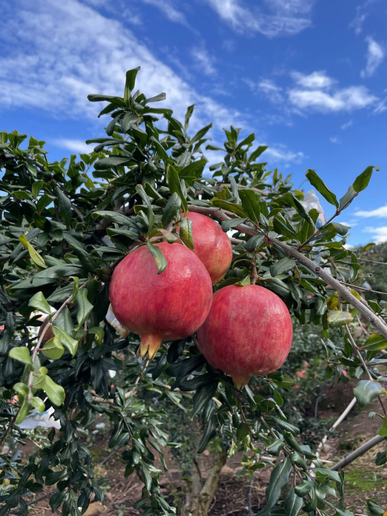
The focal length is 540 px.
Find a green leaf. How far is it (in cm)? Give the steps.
Location: (277, 482)
Edges: (267, 507), (288, 457)
Apparent size = √((288 - 267)² + (507 - 457)²) = 54 px
Real size ≈ 5.8 cm
Depth = focal length · real size / apparent size = 540 · 5.8 / 54 = 58.0 cm
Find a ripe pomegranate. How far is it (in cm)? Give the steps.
Location: (161, 296)
Edges: (129, 330), (196, 256)
Apparent size = √((196 - 129)² + (330 - 256)²) = 100 px
Real size ≈ 8.8 cm
Depth = focal length · real size / apparent size = 540 · 8.8 / 100 = 47.5 cm
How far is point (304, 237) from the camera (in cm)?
57.5
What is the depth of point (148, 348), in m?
0.49
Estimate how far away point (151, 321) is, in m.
0.47
